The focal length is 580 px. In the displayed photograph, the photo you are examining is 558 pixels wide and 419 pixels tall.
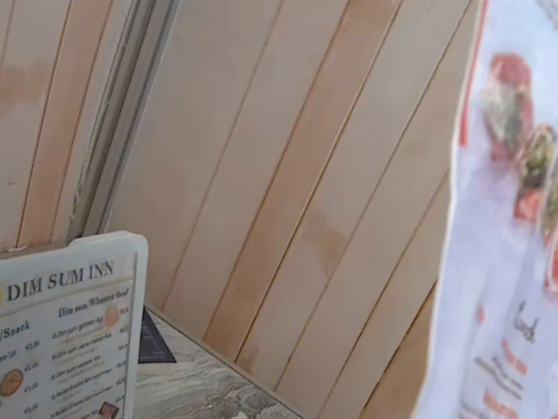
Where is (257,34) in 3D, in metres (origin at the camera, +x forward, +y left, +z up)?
(0.746, 0.019, 0.184)

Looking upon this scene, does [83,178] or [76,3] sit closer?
[76,3]

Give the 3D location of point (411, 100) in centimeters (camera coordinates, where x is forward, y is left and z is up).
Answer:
(68.2, -15.5, 11.1)

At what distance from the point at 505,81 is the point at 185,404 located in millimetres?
570

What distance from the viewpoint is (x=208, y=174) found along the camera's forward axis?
30.90 inches

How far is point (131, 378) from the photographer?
1.352 ft

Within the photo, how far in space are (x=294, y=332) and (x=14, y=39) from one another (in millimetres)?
420

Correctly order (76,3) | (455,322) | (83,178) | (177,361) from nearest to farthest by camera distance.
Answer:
(455,322)
(177,361)
(76,3)
(83,178)

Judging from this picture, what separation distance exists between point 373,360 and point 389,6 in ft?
1.27

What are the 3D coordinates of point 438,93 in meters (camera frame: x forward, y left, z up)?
(0.670, -0.184, 0.117)

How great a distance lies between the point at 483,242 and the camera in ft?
0.29

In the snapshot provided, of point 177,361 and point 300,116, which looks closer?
point 177,361

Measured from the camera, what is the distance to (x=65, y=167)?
78.6 cm

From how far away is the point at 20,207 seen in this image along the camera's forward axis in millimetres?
746

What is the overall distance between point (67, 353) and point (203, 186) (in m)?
0.45

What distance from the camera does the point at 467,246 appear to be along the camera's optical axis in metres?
0.09

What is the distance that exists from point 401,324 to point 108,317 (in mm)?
419

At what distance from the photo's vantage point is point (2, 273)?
11.87 inches

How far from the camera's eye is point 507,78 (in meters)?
0.09

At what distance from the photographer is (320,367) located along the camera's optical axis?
0.75m

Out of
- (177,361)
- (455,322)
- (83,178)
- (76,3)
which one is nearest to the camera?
(455,322)

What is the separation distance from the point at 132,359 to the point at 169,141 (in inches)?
16.95

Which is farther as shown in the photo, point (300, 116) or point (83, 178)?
point (83, 178)
